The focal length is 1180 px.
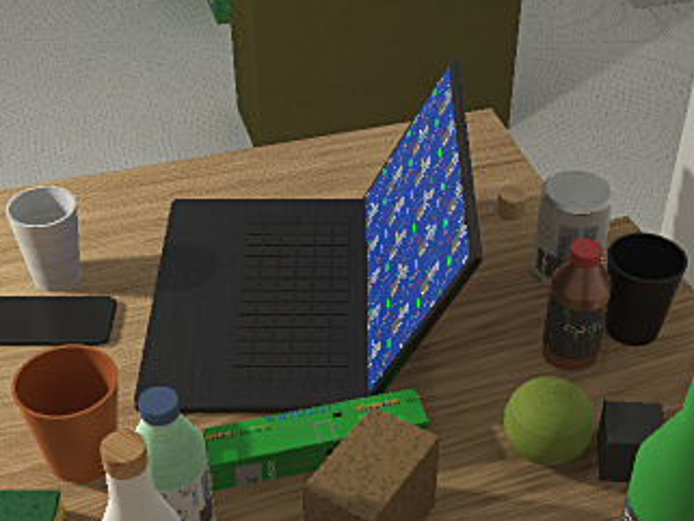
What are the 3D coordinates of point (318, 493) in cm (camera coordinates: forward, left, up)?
(92.7, 2.3, -18.5)

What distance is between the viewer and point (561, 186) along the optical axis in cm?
121.6

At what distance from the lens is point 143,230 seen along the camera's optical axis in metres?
1.345

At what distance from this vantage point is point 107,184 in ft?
4.635

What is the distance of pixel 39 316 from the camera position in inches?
48.00

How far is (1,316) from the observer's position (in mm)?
1220

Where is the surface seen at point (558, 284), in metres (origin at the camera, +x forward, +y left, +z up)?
(1.117, -0.200, -0.023)

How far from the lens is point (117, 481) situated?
0.785m

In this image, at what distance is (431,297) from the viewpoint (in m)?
1.055

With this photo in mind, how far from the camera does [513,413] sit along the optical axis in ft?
3.417

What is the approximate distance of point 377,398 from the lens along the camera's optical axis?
42.71 inches
